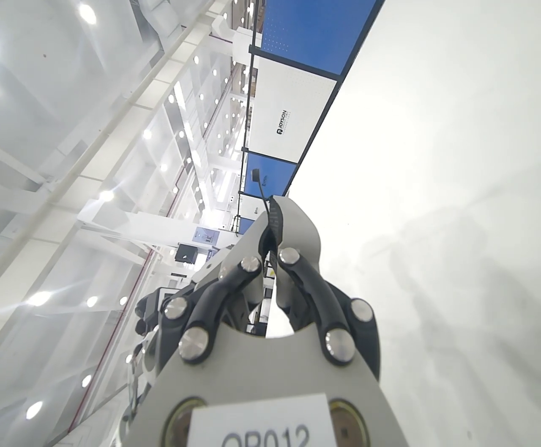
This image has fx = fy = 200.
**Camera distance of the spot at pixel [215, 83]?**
841.1 centimetres, roughly.

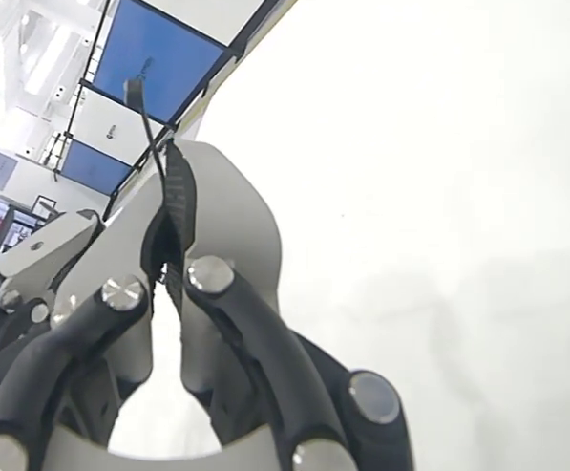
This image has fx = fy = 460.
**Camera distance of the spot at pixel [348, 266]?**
23.3 centimetres, roughly.

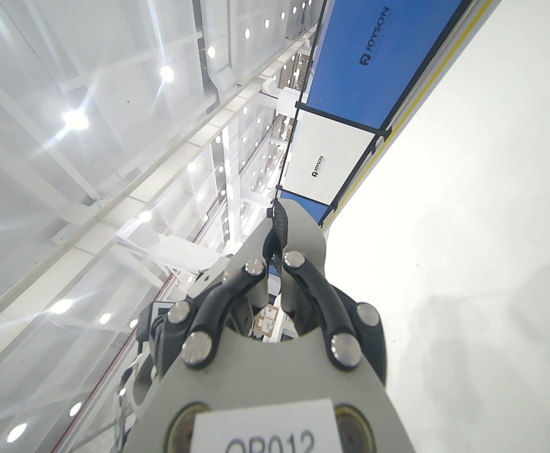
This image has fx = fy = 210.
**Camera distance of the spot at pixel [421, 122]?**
33.4 centimetres, roughly.

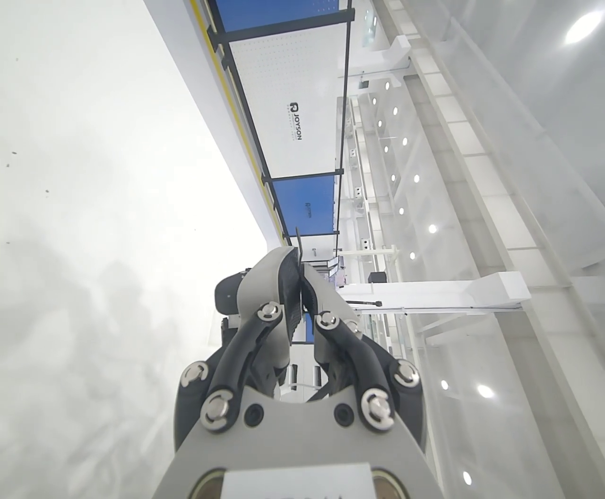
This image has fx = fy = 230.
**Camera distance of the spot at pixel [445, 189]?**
463.3 centimetres, roughly.

